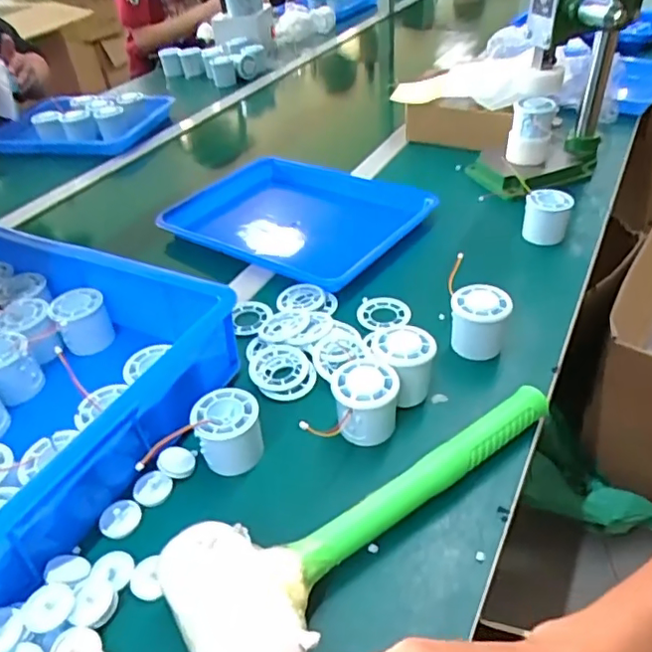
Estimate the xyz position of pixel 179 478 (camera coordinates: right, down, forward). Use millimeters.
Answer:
(-123, 128, 474)

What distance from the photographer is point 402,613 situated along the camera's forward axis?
38.6cm

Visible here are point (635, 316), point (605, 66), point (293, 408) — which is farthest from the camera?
point (635, 316)

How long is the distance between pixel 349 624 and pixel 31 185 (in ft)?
3.188

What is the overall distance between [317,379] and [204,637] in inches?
10.48

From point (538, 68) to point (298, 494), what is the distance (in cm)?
62.7

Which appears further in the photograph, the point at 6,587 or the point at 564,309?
the point at 564,309

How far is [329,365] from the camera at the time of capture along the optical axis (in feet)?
1.839

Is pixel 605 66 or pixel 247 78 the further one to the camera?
pixel 247 78

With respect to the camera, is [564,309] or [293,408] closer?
[293,408]

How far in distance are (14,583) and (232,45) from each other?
1282mm

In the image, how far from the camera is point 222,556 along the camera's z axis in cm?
36.5

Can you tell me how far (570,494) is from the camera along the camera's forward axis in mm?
1136

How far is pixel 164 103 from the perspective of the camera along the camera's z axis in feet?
3.717

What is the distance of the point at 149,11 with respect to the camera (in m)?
1.718

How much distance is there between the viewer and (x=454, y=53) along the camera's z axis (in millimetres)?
1558

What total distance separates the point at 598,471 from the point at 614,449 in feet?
0.217

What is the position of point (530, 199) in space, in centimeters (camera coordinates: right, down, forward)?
(25.3, -15.7, 70.2)

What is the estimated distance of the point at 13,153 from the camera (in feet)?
3.286

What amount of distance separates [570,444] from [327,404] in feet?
2.705

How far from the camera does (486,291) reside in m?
0.564

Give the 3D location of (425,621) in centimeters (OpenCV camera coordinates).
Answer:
(6.8, 20.0, 38.3)

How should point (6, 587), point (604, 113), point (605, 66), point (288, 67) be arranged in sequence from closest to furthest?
point (6, 587) < point (605, 66) < point (604, 113) < point (288, 67)
